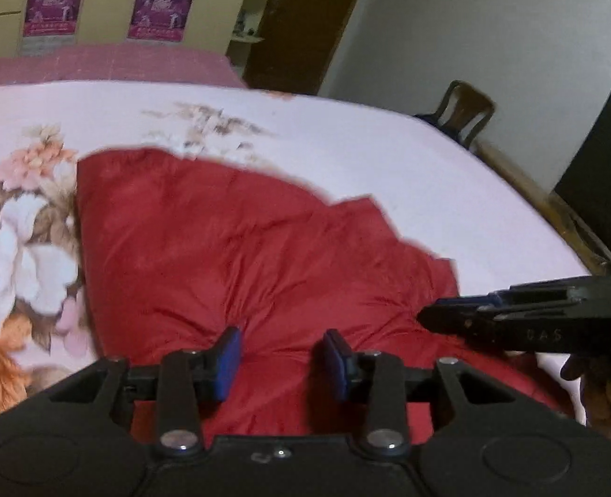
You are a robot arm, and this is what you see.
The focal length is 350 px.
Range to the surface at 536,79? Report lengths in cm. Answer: 149.2 centimeters.
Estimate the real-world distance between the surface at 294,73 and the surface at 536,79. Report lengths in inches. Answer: 79.0 inches.
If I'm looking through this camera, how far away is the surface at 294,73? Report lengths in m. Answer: 2.812 meters.
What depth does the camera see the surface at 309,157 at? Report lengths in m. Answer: 0.463 meters.
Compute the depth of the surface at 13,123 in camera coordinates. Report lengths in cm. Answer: 29.1 centimeters.
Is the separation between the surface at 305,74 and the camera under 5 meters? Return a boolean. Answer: True
